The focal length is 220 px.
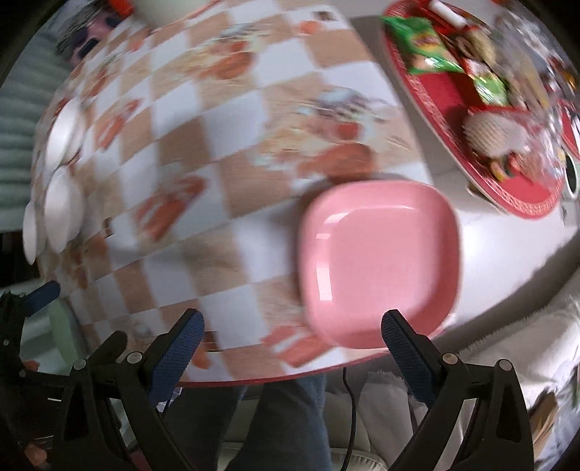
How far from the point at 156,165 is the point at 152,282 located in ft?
0.466

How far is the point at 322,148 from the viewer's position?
0.192 meters

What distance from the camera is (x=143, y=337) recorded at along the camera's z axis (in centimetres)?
24.5

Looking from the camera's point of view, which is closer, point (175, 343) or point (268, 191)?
point (175, 343)

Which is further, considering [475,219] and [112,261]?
[112,261]

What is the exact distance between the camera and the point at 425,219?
0.608ft

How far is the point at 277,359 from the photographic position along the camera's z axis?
215 millimetres

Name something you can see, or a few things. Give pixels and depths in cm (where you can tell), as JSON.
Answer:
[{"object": "black cable", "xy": [353, 416]}, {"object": "white bowls", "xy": [61, 210]}, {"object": "pink square plate", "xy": [381, 264], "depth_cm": 19.5}]

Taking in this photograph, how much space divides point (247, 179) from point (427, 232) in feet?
0.596

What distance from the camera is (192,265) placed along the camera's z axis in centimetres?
22.2

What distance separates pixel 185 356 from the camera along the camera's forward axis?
0.085 metres

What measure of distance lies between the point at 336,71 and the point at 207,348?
1.126 feet

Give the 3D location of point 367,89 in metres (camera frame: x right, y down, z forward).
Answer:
(0.076, -0.157, 0.180)

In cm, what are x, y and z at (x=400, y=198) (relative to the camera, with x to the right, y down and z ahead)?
(9.8, -4.0, 18.5)

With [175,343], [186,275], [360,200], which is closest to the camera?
[175,343]

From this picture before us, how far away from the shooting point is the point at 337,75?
183 millimetres

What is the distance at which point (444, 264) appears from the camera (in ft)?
0.589

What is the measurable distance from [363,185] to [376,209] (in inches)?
1.03
